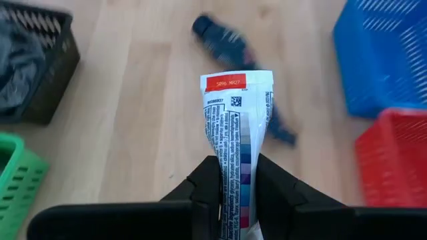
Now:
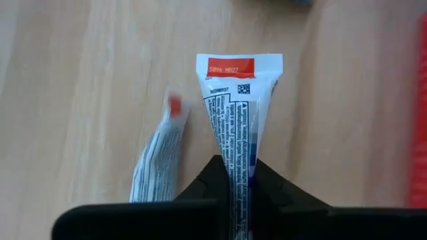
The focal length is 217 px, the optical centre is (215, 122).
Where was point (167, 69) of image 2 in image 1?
hidden
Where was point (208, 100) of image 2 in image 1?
moved
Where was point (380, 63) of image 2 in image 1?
[341, 170]
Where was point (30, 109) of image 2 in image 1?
hidden
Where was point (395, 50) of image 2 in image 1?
[347, 162]
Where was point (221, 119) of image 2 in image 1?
moved
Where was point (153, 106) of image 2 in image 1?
hidden
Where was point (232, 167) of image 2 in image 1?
on the gripper
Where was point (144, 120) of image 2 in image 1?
hidden
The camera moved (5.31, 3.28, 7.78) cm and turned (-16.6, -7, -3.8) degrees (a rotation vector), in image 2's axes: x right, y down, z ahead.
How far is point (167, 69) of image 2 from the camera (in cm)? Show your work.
Match in image 1: hidden, so can't triangulate
Depth by eye ≈ 13.7 cm
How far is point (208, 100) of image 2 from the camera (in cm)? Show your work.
Match in image 1: it moved, so can't triangulate
Depth by eye ≈ 8.8 cm
